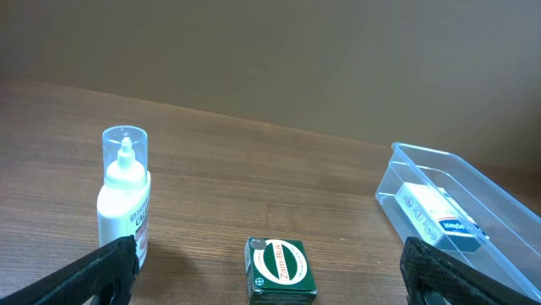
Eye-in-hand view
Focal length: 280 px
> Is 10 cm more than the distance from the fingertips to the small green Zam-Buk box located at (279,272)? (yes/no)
No.
